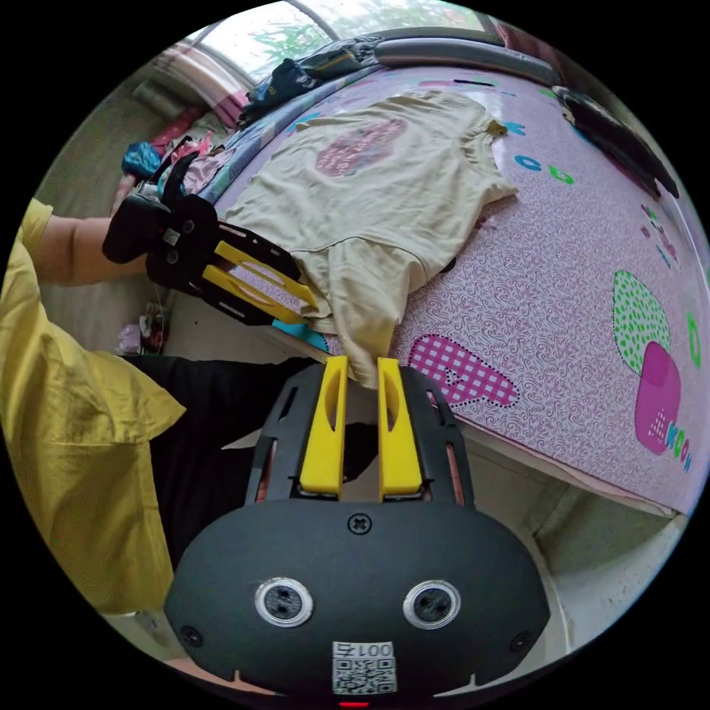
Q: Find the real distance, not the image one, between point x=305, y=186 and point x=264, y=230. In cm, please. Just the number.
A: 12.2
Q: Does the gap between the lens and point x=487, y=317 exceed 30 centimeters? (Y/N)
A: N
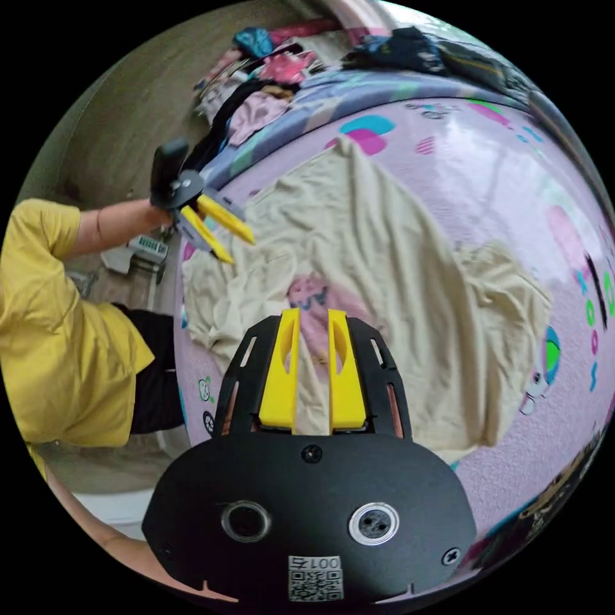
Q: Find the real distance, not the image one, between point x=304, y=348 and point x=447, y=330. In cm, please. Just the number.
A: 20.9
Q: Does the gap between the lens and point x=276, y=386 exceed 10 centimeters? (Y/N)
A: N
